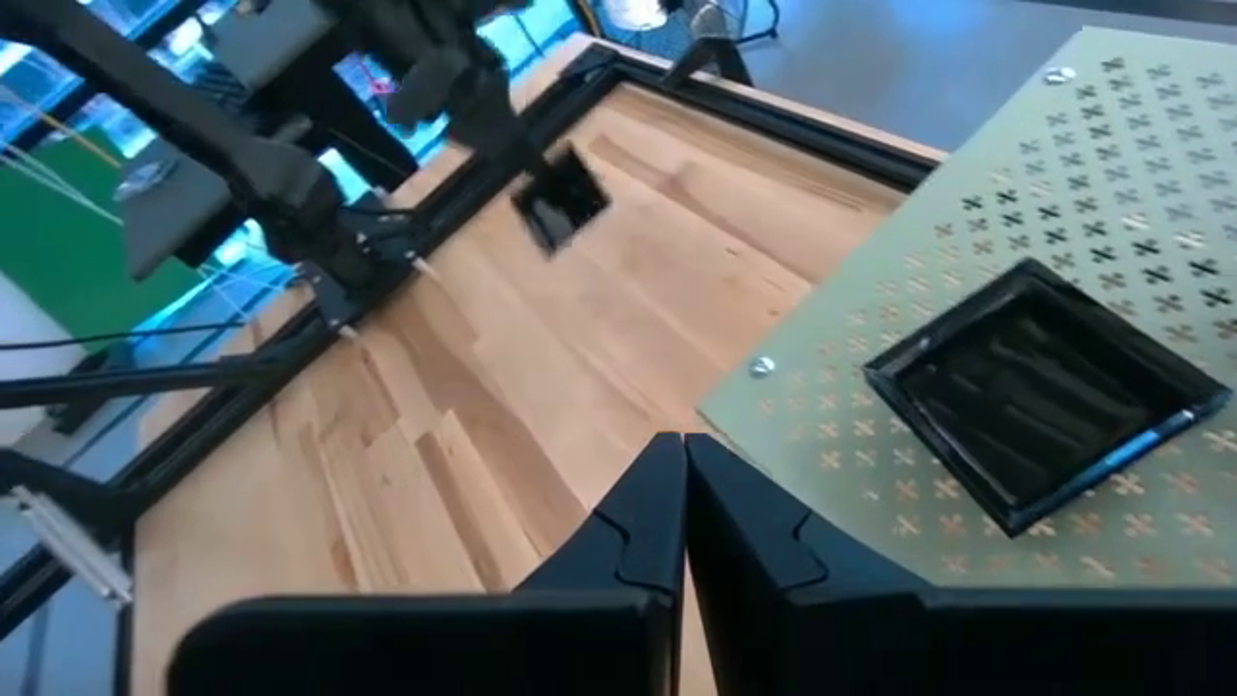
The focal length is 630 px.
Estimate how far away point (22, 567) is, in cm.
68.5
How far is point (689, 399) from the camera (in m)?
0.437
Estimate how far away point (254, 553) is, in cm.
55.3
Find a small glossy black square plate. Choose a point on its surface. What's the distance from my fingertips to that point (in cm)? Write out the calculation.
Where the fingertips would meet: pixel (691, 456), depth: about 10.9 cm
Small glossy black square plate: pixel (1033, 387), depth: about 17.7 cm
Ahead = object depth - fingertip depth = 17.7 - 10.9 = 6.8 cm
Right of the fingertips: about 10.4 cm
Down from the fingertips: about -0.8 cm
Straight-line distance = sqrt(ahead^2 + right^2 + down^2) = sqrt(6.8^2 + 10.4^2 + (-0.8)^2) = 12.5 cm
